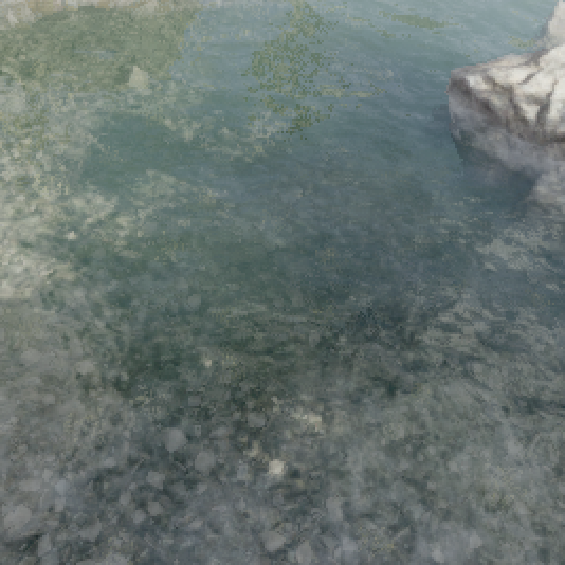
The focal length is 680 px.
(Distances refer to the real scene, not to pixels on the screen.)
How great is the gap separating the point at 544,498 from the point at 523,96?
6157mm

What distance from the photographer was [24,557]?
258 inches

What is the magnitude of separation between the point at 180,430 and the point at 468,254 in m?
4.96

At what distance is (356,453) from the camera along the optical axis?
7.59 m

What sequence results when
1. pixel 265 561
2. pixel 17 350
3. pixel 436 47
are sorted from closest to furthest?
1. pixel 265 561
2. pixel 17 350
3. pixel 436 47

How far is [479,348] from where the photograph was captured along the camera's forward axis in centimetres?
873

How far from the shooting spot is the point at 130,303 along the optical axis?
8496 mm

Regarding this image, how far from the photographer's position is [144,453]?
7.26m

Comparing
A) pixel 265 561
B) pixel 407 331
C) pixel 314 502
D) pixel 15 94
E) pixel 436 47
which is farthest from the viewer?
pixel 436 47

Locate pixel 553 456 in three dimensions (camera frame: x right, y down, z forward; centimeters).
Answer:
(310, 193, 780)

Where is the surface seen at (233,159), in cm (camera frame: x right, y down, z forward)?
(-74, -198, 1060)

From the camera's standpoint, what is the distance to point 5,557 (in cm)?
654

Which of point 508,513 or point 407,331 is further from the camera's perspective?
point 407,331

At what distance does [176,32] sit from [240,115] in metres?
2.61

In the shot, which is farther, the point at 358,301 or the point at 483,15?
the point at 483,15

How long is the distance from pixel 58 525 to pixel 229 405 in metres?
2.01

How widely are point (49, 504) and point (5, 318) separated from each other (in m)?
2.35

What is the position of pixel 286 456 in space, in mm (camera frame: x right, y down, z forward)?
(74, 1784, 7483)

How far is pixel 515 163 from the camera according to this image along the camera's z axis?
1063 cm

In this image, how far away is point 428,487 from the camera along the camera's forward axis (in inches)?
292

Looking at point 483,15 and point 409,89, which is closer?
point 409,89

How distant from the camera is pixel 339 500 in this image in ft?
23.7

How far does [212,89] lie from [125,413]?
6.28 metres
